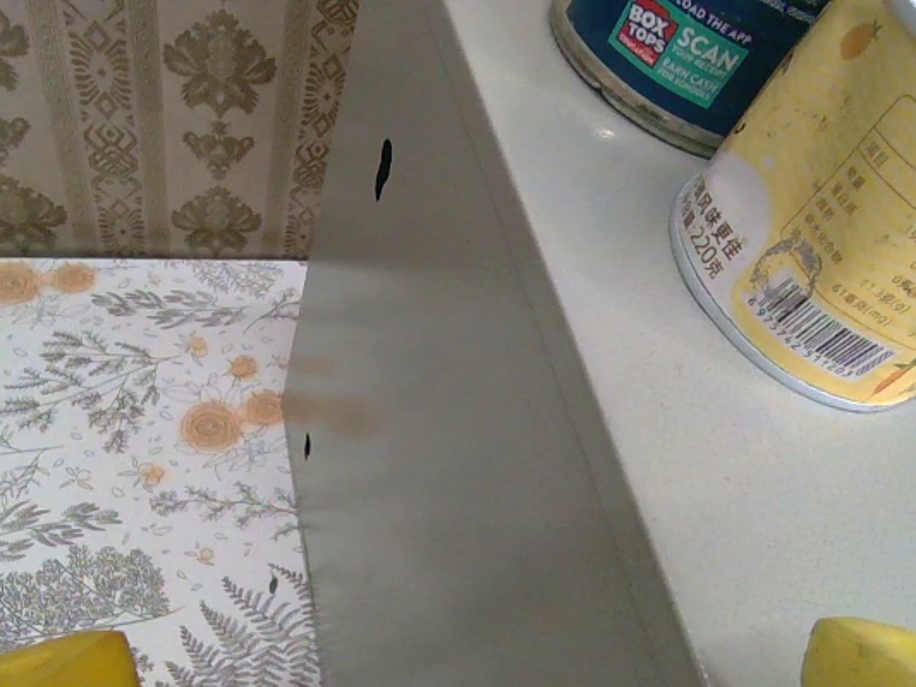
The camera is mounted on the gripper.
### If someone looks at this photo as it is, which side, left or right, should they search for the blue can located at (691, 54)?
right

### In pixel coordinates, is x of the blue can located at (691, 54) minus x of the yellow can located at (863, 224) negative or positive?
negative

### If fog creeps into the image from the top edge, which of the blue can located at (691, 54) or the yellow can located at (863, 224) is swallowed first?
the blue can

